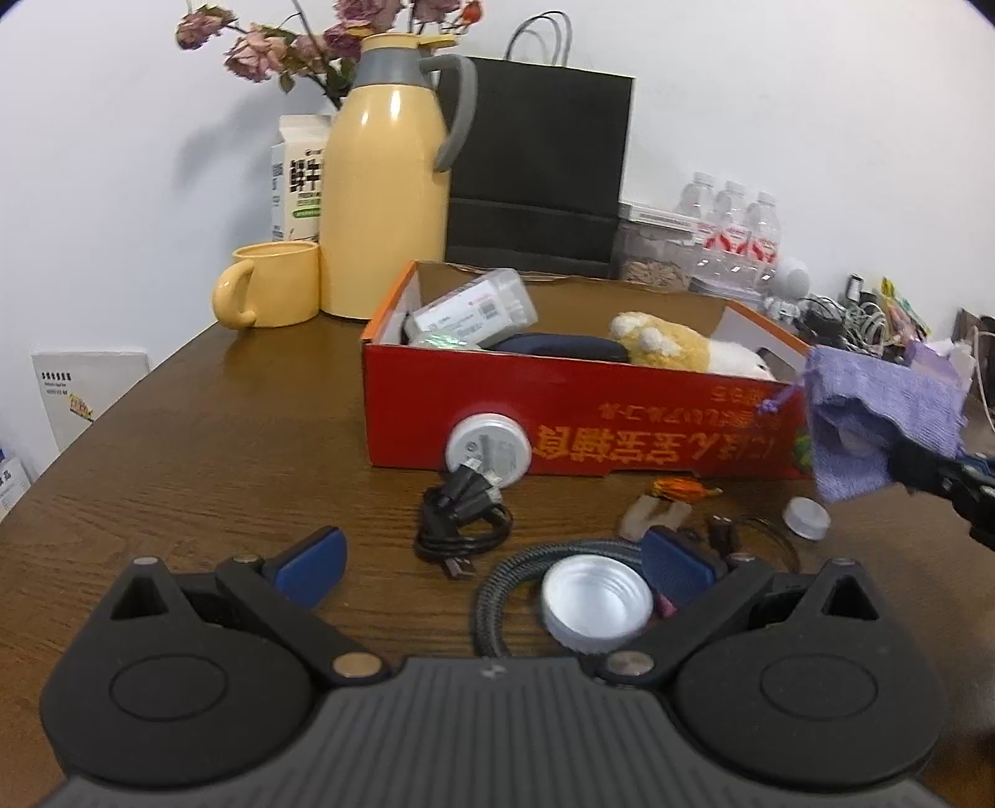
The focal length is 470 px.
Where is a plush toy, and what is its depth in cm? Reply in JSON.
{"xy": [672, 342], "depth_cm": 28.8}
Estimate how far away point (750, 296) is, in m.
0.591
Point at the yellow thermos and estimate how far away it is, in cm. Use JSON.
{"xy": [386, 186], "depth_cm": 39.9}
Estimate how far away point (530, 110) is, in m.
0.495
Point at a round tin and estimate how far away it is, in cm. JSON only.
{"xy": [489, 449], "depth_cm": 22.3}
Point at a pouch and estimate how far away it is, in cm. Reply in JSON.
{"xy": [883, 422], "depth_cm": 15.4}
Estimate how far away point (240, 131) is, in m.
0.555
